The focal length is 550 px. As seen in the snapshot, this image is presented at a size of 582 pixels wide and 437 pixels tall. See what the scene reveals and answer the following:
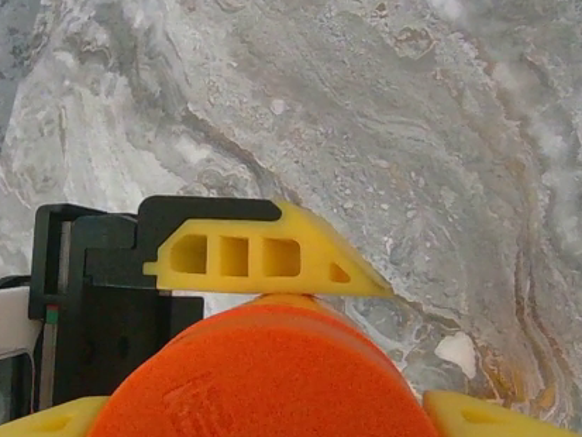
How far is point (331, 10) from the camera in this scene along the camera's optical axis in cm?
32.7

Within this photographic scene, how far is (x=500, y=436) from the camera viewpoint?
7.6cm

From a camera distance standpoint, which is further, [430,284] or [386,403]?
[430,284]

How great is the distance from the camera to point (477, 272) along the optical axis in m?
0.268

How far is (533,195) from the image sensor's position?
25.4cm

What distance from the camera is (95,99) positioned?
0.478m

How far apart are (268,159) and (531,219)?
16.2 cm

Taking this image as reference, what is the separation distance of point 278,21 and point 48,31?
1.009ft

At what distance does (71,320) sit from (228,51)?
26.5 cm

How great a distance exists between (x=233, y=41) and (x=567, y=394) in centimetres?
28.6

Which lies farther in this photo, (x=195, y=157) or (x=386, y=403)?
(x=195, y=157)

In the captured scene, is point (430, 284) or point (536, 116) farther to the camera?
point (430, 284)

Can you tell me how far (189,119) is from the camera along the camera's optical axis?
1.312ft

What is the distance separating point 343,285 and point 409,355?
0.158 m

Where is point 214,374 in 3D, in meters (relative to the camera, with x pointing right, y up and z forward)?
(-0.010, -0.021, 0.073)

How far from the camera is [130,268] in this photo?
0.502 ft

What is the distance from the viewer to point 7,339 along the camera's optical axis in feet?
0.478

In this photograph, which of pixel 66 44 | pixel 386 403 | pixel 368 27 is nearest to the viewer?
pixel 386 403

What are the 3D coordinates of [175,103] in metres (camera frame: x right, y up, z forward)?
(-0.087, 0.087, 0.410)

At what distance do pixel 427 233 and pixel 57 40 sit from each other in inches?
16.84

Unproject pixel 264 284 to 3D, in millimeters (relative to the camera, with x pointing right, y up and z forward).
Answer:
(-7, -17, 145)

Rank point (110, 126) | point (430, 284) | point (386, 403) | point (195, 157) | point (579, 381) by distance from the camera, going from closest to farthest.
1. point (386, 403)
2. point (579, 381)
3. point (430, 284)
4. point (195, 157)
5. point (110, 126)

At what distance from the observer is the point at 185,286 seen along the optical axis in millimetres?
147
